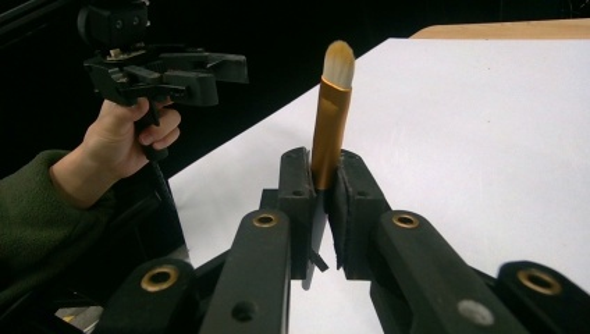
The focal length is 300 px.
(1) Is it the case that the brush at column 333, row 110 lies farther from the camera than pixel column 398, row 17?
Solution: nope
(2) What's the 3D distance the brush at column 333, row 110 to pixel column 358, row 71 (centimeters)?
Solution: about 47.6cm
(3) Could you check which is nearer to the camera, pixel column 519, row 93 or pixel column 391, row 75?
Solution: pixel column 519, row 93
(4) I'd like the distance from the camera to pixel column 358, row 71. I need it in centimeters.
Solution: about 52.4cm
